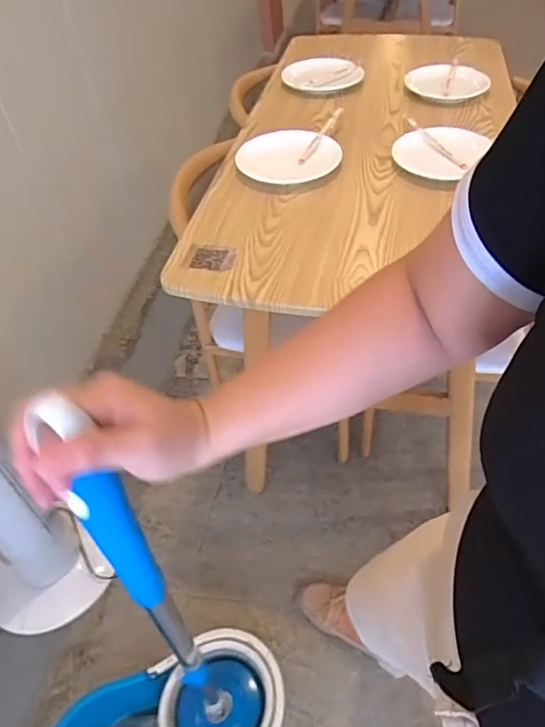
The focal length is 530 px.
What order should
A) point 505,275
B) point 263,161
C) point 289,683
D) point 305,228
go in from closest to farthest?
point 505,275 → point 305,228 → point 263,161 → point 289,683

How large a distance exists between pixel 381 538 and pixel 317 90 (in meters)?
1.011

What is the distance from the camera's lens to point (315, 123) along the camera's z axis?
42.44 inches

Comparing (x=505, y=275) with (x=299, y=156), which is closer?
(x=505, y=275)

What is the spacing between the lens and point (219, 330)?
1150 millimetres

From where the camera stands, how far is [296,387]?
36.7 cm

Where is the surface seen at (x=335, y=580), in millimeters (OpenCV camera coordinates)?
(141, 450, 1146)

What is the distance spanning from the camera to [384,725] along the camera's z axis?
1.013m

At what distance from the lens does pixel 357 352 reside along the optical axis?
0.366m

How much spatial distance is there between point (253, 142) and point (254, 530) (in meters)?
0.910

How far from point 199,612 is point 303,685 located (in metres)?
0.252

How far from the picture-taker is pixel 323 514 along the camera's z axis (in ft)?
4.495

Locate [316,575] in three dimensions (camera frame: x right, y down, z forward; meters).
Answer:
(0.101, 0.446, 1.169)

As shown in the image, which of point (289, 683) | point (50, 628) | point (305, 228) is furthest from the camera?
point (50, 628)

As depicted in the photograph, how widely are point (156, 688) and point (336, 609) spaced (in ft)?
1.154

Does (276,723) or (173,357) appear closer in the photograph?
(276,723)

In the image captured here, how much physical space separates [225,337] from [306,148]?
1.388 ft

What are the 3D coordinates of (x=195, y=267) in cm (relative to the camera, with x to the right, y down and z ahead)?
(-11.1, -14.8, 80.0)

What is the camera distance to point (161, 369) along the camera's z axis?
5.147 ft

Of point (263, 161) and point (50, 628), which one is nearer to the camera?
point (263, 161)

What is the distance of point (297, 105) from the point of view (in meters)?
1.165

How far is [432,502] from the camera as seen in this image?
1.195 metres

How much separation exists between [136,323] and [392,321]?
1378 mm
